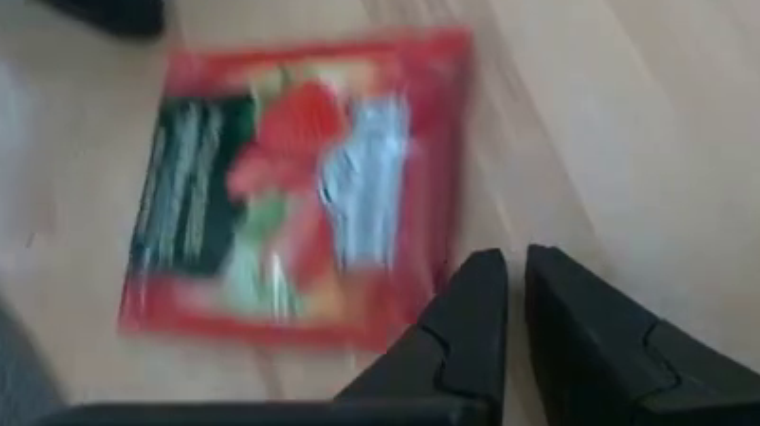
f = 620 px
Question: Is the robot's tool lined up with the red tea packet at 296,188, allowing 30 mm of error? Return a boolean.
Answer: false

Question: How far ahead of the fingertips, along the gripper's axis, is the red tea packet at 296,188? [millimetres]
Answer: 8 mm

